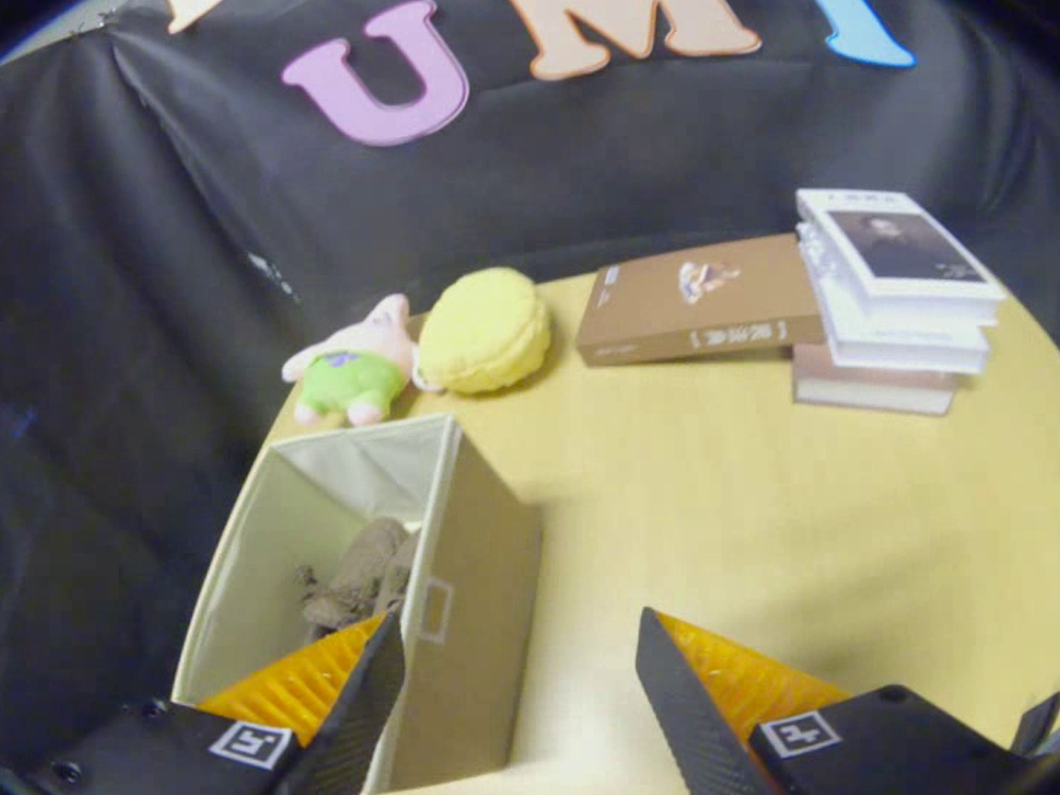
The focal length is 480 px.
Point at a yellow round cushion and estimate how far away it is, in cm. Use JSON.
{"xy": [484, 341], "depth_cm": 50.2}
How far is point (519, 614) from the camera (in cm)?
35.7
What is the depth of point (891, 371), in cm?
34.9
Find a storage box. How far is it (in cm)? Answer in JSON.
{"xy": [406, 471], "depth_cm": 38.5}
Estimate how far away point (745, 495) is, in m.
0.376
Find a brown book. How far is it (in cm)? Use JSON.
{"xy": [703, 300], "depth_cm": 47.1}
